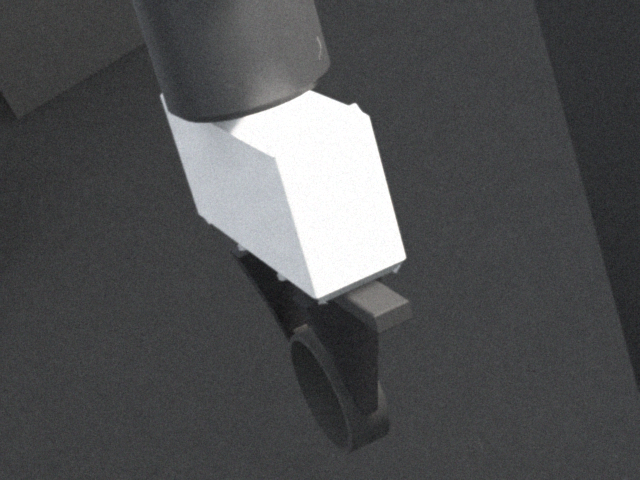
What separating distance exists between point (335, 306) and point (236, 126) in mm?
61

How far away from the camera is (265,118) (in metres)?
0.375

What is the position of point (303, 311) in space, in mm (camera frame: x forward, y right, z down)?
(398, -5, 21)

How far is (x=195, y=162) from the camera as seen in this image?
0.434m

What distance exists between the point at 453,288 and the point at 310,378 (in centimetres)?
149.6

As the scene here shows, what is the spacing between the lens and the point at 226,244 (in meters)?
2.198

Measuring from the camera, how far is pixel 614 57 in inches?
25.95

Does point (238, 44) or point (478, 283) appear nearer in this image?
point (238, 44)

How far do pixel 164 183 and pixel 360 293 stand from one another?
203.6 centimetres

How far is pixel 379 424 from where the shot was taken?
1.406 feet

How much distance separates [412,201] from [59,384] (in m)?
0.626

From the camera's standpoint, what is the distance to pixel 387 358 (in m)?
1.882

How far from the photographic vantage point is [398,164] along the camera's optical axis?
2203mm

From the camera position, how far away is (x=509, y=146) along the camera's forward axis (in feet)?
7.026

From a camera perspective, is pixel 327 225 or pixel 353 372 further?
pixel 353 372

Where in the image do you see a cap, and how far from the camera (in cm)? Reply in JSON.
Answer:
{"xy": [327, 399], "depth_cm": 46.0}

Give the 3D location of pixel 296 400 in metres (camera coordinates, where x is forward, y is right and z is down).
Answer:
(1.881, -0.033, 0.227)

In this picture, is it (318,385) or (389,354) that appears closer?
(318,385)
